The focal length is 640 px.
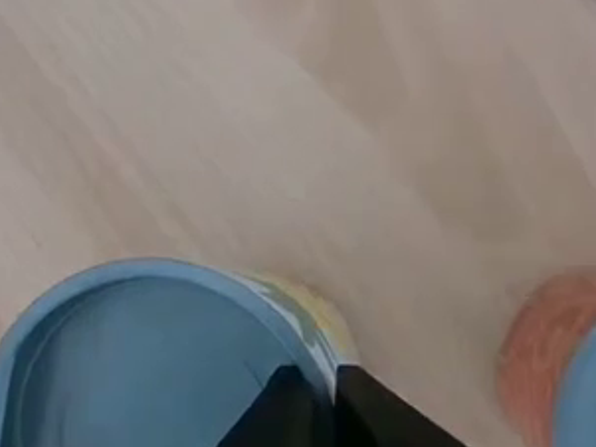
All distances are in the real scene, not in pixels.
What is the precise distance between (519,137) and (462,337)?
5.8 centimetres

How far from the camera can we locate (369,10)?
19.1 cm

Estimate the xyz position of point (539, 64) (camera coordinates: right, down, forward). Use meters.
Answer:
(0.066, -0.043, 0.185)

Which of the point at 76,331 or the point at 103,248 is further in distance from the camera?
the point at 103,248

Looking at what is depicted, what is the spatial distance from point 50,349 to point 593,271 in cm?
14.2

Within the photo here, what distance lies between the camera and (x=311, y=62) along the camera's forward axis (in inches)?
7.60

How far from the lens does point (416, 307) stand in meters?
0.19

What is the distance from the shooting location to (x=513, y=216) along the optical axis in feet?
0.60

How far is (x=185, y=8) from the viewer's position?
199 millimetres

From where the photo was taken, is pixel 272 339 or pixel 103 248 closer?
pixel 272 339

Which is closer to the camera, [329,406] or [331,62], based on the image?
[329,406]

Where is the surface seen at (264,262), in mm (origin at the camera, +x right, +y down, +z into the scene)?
(-10, 12, 193)

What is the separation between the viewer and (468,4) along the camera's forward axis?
18.8 cm

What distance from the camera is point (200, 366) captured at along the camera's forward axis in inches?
4.47

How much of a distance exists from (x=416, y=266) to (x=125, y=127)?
0.10m

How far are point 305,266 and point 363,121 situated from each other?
0.04 meters

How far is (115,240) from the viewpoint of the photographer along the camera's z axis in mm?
200

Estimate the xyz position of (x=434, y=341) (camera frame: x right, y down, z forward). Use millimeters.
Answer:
(39, 34, 186)

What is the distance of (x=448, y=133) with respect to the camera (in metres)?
0.19

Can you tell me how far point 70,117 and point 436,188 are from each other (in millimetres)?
115

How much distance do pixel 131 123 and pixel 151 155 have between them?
12 millimetres
